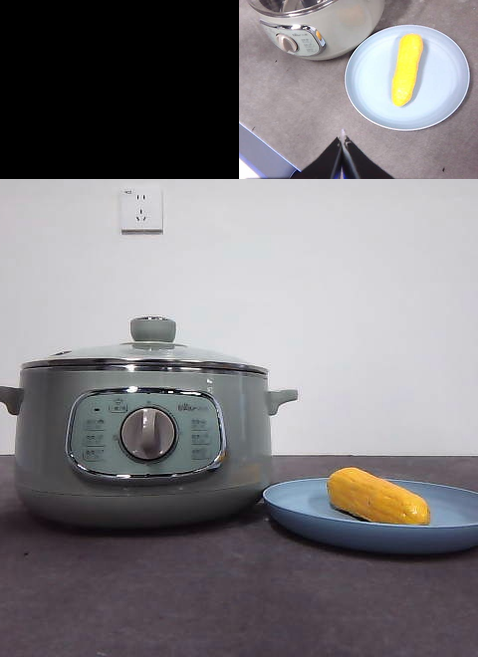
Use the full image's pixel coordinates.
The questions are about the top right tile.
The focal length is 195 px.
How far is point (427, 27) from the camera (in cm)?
35.2
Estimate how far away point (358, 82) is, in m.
0.366
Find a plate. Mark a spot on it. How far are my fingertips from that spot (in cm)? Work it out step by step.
Where the fingertips would meet: at (342, 141), depth ≈ 13.4 cm
Plate: at (443, 108), depth ≈ 31.0 cm
Ahead = object depth − fingertip depth = 31.0 − 13.4 = 17.6 cm
Right of the fingertips ≈ 15.9 cm
Down from the fingertips ≈ -1.8 cm
Total distance = √(ahead² + right² + down²) = √(17.6² + 15.9² + (-1.8)²) = 23.8 cm
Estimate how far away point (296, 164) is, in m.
0.345
